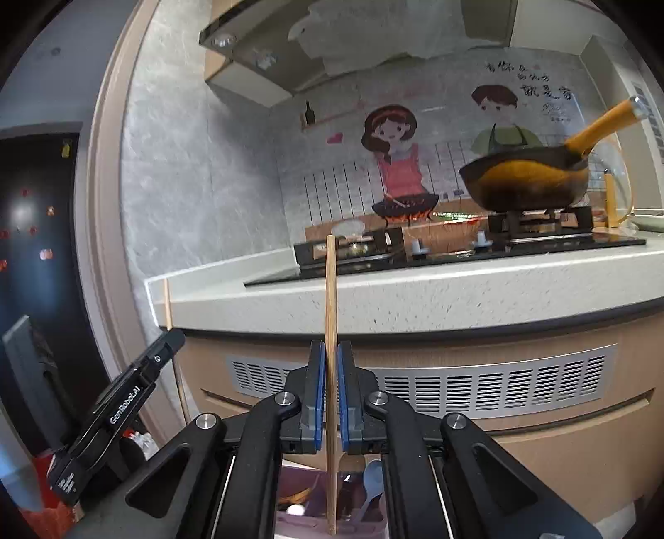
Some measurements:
What's the length of the vector from the vent grille near (477, 382) to the spot at (150, 188)?
27.8 inches.

What distance is the white speckled counter near (415, 299) from the camera at?
8.9 inches.

What depth would a depth sensor at the camera report for the dark wok?
11.6 inches.

In this picture, how far from the camera is the spot at (355, 470)?
9.5 inches.

